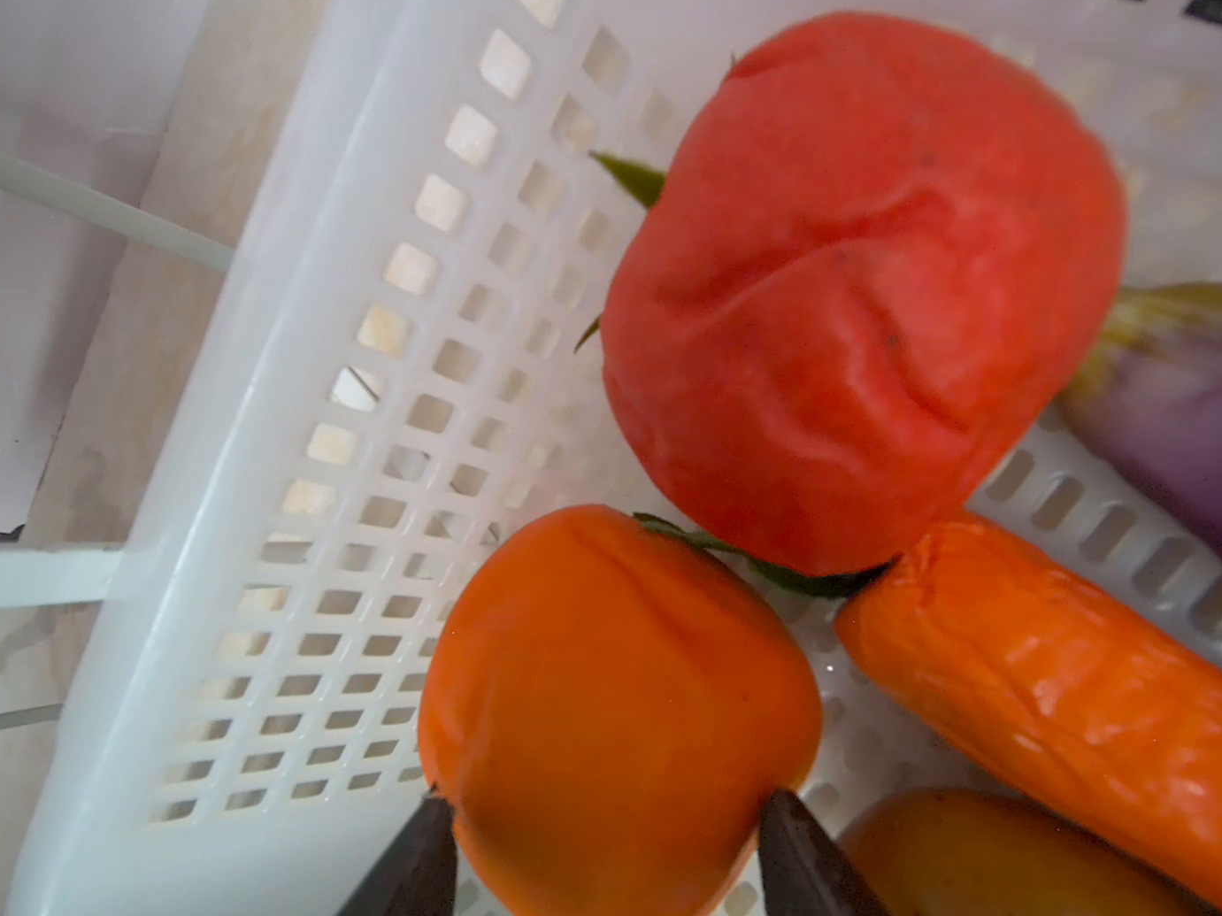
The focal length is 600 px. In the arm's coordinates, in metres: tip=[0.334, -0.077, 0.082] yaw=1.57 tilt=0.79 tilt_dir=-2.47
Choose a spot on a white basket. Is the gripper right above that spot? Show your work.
White basket: pixel (295, 350)
Going straight down, the gripper lands at: (598, 825)
Offset right in the picture: about -0.031 m
Offset up in the picture: about 0.069 m
Picture right, in the arm's axes = (cos(yaw), sin(yaw)) = (cos(1.57), sin(1.57)) = (0.001, 1.000)
Picture up, in the arm's axes = (-sin(yaw), cos(yaw)) = (-1.000, 0.001)
Move = offset right * picture right + offset up * picture up = -0.031 * (0.001, 1.000) + 0.069 * (-1.000, 0.001) = (-0.069, -0.031) m
Goal = tip + move = (0.334, -0.077) + (-0.069, -0.031) = (0.265, -0.108) m
Distance to move = sqrt((-0.069)^2 + (-0.031)^2) = 0.076 m
Lined up (within 0.02 m)? 0.076 >= 0.02, so no
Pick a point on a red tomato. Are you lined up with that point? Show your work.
Red tomato: pixel (856, 286)
Going straight down, the gripper lands at: (598, 825)
Offset right in the picture: about 0.045 m
Offset up in the picture: about 0.067 m
Picture right, in the arm's axes = (cos(yaw), sin(yaw)) = (cos(1.57), sin(1.57)) = (0.001, 1.000)
Picture up, in the arm's axes = (-sin(yaw), cos(yaw)) = (-1.000, 0.001)
Move = offset right * picture right + offset up * picture up = 0.045 * (0.001, 1.000) + 0.067 * (-1.000, 0.001) = (-0.067, 0.045) m
Goal = tip + move = (0.334, -0.077) + (-0.067, 0.045) = (0.267, -0.032) m
Distance to move = sqrt((-0.067)^2 + 0.045^2) = 0.081 m
Lined up (within 0.02 m)? 0.081 >= 0.02, so no
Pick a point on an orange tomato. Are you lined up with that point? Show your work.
Orange tomato: pixel (617, 717)
Going straight down, the gripper lands at: (598, 825)
Offset right in the picture: about 0.009 m
Offset up in the picture: about 0.018 m
Picture right, in the arm's axes = (cos(yaw), sin(yaw)) = (cos(1.57), sin(1.57)) = (0.001, 1.000)
Picture up, in the arm's axes = (-sin(yaw), cos(yaw)) = (-1.000, 0.001)
Move = offset right * picture right + offset up * picture up = 0.009 * (0.001, 1.000) + 0.018 * (-1.000, 0.001) = (-0.018, 0.009) m
Goal = tip + move = (0.334, -0.077) + (-0.018, 0.009) = (0.316, -0.068) m
Distance to move = sqrt((-0.018)^2 + 0.009^2) = 0.02012 m
Lined up (within 0.02 m)? 0.02012 >= 0.02, so no
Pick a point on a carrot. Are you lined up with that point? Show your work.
Carrot: pixel (1141, 707)
Going straight down, the gripper lands at: (598, 825)
Offset right in the picture: about 0.072 m
Offset up in the picture: about 0.020 m
Picture right, in the arm's axes = (cos(yaw), sin(yaw)) = (cos(1.57), sin(1.57)) = (0.001, 1.000)
Picture up, in the arm's axes = (-sin(yaw), cos(yaw)) = (-1.000, 0.001)
Move = offset right * picture right + offset up * picture up = 0.072 * (0.001, 1.000) + 0.020 * (-1.000, 0.001) = (-0.020, 0.072) m
Goal = tip + move = (0.334, -0.077) + (-0.020, 0.072) = (0.314, -0.005) m
Distance to move = sqrt((-0.020)^2 + 0.072^2) = 0.075 m
Lined up (within 0.02 m)? 0.075 >= 0.02, so no
